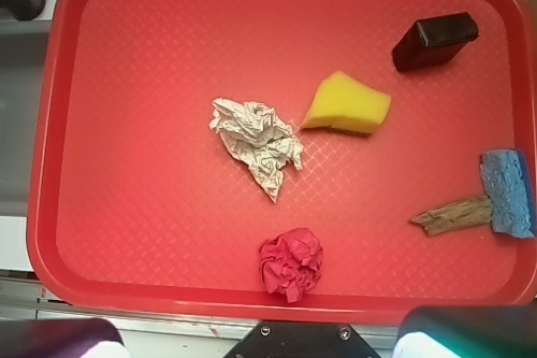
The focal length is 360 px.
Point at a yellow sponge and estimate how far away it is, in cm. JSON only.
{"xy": [349, 104], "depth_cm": 26.1}
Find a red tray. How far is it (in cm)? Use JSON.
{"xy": [76, 262], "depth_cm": 28.3}
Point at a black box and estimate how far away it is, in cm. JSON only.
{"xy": [434, 42], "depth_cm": 25.1}
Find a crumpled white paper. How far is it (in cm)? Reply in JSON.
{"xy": [257, 141], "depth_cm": 26.7}
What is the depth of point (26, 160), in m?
0.312
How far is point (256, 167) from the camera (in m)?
0.270
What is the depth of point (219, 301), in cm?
26.4
